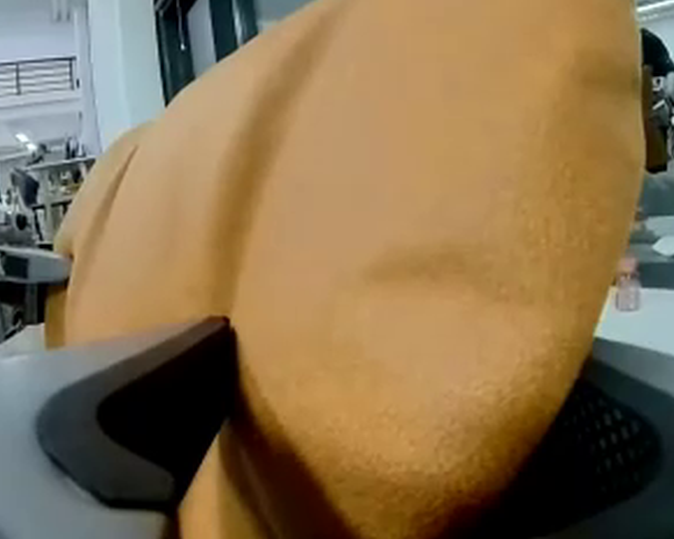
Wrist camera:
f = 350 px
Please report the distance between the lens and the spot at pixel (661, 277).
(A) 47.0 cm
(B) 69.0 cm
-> (A)
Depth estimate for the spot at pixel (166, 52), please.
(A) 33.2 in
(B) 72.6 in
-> (B)
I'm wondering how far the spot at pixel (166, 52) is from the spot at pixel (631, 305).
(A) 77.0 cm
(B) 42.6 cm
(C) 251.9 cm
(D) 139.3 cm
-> (C)
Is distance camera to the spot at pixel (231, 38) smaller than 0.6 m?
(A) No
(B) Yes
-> (A)
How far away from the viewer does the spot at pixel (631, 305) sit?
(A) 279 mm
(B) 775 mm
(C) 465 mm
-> (C)
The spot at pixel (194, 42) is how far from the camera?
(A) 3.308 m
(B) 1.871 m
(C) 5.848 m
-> (B)
